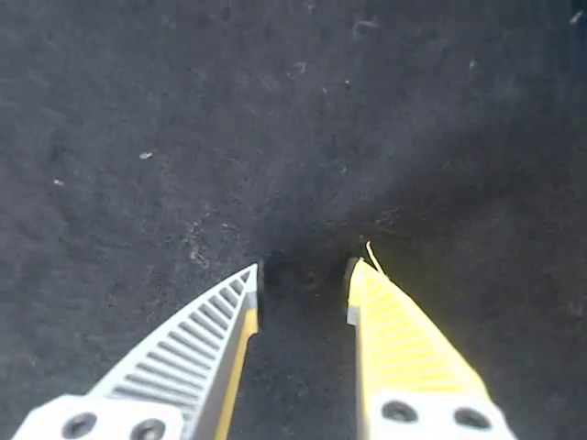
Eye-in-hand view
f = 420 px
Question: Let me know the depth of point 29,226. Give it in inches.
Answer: 4.9 in.

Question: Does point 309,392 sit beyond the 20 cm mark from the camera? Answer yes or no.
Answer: No.

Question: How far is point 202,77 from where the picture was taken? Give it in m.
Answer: 0.110 m.

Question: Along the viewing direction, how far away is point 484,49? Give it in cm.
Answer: 10.6 cm.

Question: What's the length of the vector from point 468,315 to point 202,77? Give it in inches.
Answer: 4.2 in.

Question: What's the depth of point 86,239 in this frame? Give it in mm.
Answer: 127 mm.

